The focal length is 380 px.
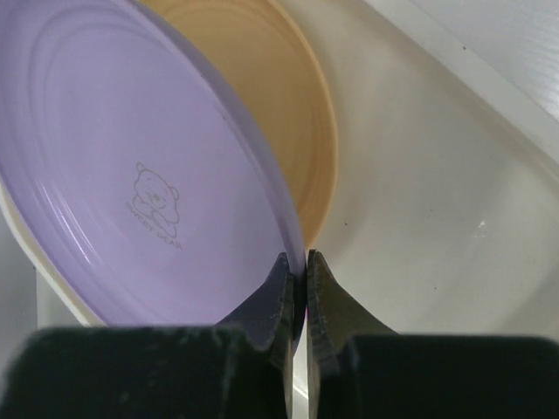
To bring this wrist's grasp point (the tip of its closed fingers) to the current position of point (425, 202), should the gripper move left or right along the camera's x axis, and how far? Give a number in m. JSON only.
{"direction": "right", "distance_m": 0.072}

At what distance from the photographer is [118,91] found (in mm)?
161

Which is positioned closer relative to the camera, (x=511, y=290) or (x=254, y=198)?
(x=254, y=198)

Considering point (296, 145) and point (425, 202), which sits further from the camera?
point (296, 145)

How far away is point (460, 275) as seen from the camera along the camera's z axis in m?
0.205

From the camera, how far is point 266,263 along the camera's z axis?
0.159m

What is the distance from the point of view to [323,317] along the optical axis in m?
0.081

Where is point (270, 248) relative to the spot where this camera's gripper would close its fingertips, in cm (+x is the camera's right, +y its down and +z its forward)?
(-1.3, -0.3, 0.5)

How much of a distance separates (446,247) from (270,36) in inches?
6.20

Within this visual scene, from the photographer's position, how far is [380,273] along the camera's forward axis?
0.763 ft

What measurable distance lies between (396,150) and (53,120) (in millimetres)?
176

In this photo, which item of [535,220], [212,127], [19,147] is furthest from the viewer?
[19,147]

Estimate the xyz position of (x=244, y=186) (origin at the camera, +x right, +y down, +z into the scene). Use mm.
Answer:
(-13, -9, 147)

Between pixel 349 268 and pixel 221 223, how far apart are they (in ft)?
0.361

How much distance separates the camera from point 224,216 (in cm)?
16.2

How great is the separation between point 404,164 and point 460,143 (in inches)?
1.22

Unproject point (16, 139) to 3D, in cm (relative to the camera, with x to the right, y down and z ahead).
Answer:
(-13.4, -3.6, 20.1)

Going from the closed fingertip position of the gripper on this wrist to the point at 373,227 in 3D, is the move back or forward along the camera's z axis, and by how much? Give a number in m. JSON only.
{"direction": "forward", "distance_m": 0.077}

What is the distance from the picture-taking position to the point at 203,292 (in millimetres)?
193

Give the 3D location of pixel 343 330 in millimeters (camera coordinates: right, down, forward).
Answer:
(13, 24, 72)

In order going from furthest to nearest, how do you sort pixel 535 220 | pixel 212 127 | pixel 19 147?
pixel 19 147
pixel 535 220
pixel 212 127

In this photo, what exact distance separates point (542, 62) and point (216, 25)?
179 millimetres

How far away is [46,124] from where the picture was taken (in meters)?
0.195

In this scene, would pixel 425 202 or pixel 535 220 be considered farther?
pixel 425 202

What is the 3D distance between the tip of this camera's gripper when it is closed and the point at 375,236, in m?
0.093

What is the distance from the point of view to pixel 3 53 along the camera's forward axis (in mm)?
174

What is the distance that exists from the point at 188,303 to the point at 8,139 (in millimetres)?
124
